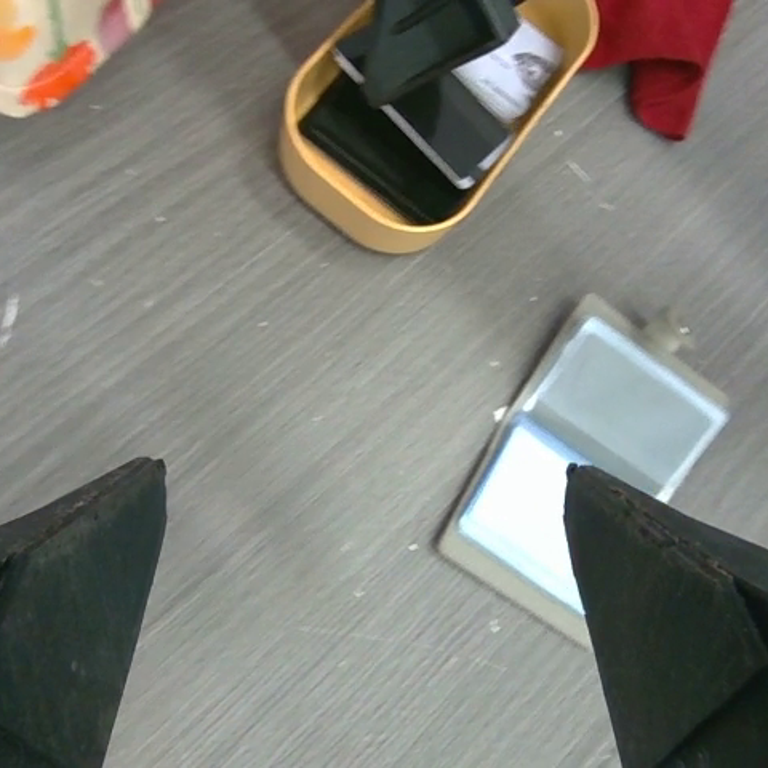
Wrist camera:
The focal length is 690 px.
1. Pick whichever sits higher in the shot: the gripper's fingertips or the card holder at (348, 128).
the card holder at (348, 128)
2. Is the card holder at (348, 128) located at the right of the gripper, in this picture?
no
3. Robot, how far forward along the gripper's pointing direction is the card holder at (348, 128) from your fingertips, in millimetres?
approximately 246 millimetres
